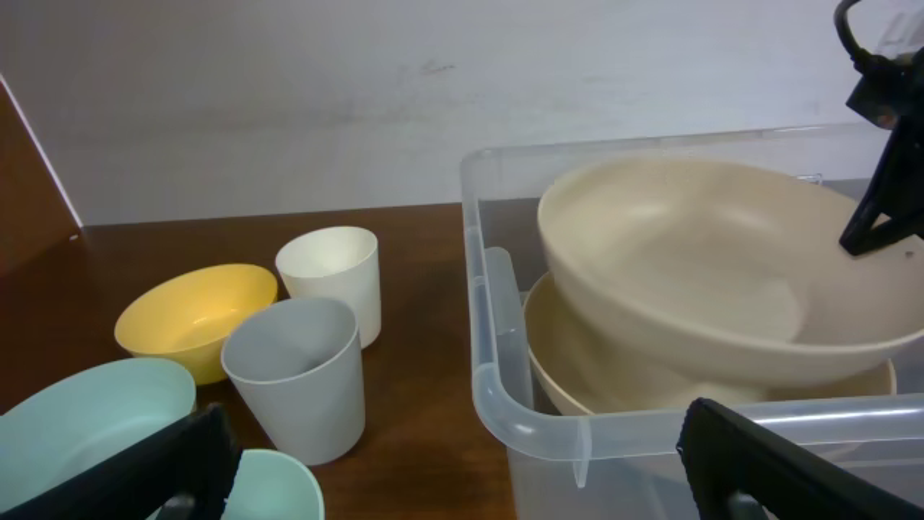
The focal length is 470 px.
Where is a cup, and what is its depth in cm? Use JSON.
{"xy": [290, 353], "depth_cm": 29.9}
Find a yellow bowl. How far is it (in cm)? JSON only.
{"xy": [175, 325], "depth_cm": 39.7}
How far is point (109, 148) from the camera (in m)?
0.62
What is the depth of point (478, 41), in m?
0.54
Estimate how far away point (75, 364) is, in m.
0.40
